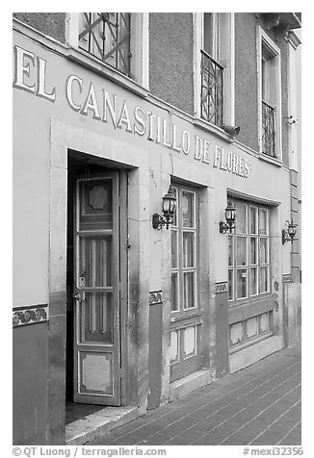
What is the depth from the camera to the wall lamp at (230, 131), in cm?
831.2
